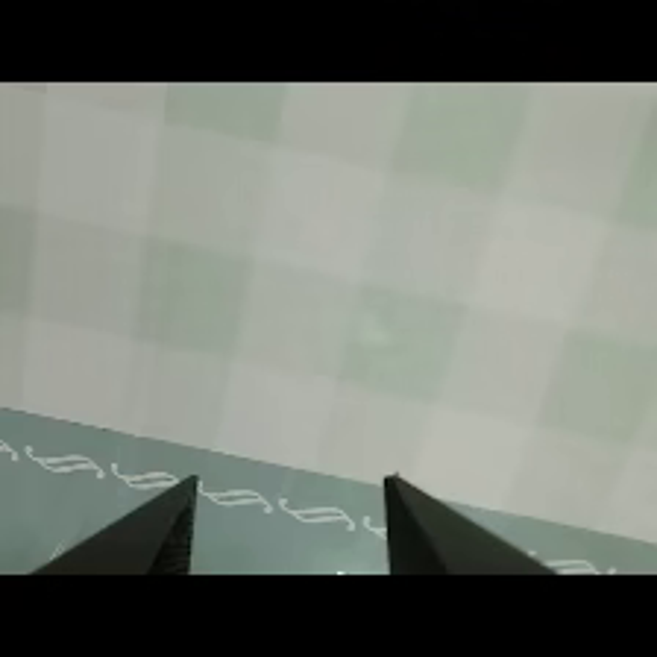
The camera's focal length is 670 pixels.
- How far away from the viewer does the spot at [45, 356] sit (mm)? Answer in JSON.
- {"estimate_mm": 259}
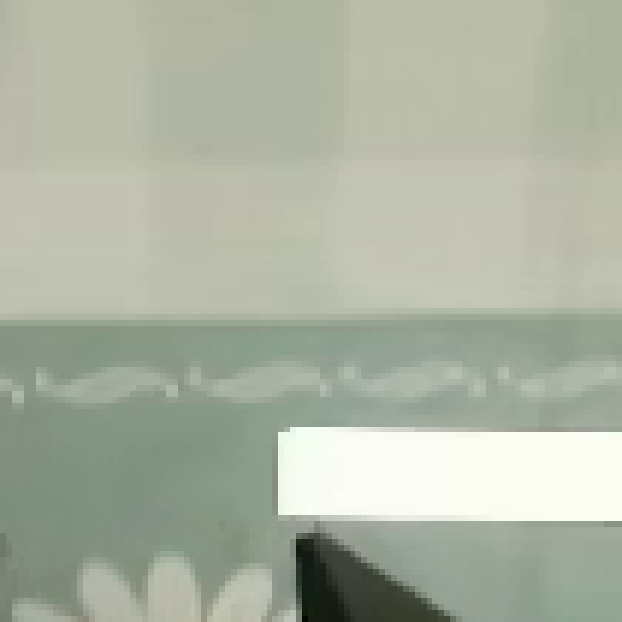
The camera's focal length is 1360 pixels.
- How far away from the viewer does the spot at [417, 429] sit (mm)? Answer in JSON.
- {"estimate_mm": 330}
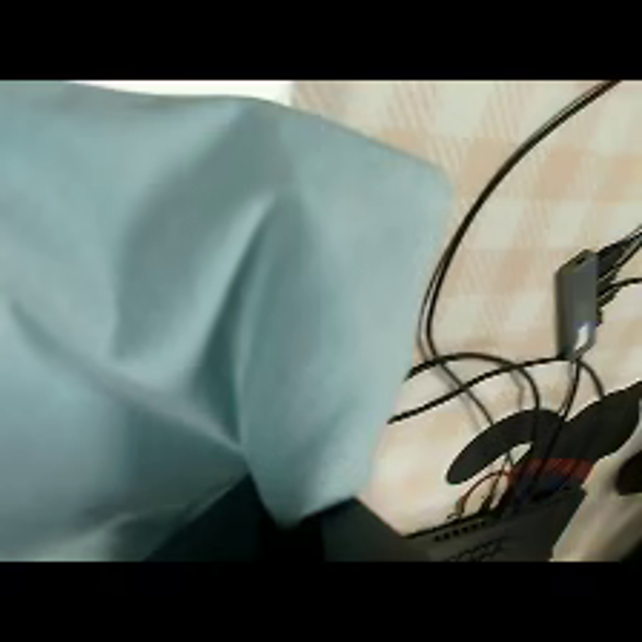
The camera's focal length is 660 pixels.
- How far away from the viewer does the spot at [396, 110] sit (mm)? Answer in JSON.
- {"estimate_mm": 369}
